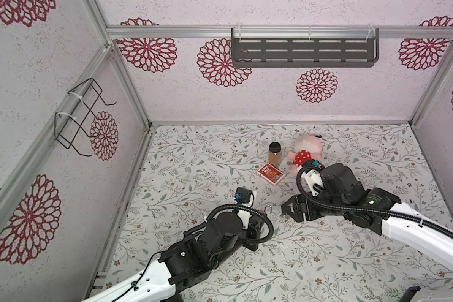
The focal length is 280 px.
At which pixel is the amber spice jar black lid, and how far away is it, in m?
(274, 152), 1.023 m
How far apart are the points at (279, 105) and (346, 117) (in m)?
0.316
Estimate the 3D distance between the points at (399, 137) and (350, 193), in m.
0.716
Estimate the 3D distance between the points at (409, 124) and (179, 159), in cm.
100.2
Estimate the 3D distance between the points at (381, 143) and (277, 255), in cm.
64.0
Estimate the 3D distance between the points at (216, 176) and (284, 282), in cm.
44.3
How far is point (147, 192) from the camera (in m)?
1.018
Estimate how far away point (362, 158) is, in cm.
112.2
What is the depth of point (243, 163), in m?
1.101
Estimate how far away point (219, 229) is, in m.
0.542
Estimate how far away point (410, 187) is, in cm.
103.3
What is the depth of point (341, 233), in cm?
91.9
